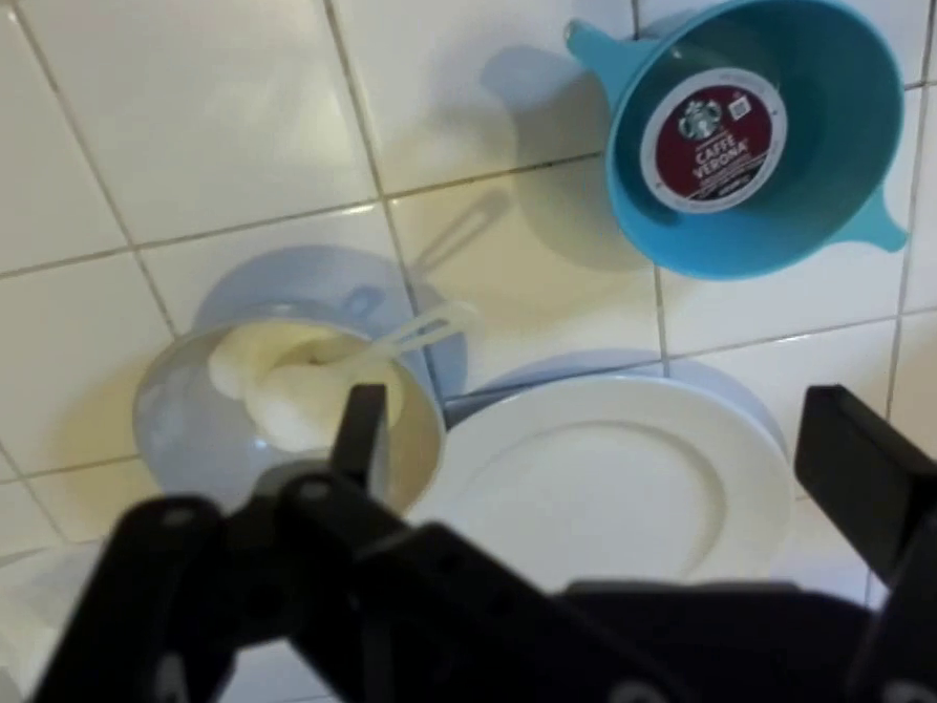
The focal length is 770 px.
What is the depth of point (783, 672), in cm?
8.3
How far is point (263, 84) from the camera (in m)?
0.299
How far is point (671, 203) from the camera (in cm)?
27.9
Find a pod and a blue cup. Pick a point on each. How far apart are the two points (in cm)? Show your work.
Pod: pixel (714, 142), depth ~ 26.8 cm
Blue cup: pixel (860, 105), depth ~ 26.0 cm
Difference in the image plane ~ 4.8 cm
Depth difference = 26.8 - 26.0 = 0.8 cm
Distance = sqrt(difference in the image plane**2 + depth difference**2) = sqrt(4.8**2 + 0.8**2) = 4.9 cm
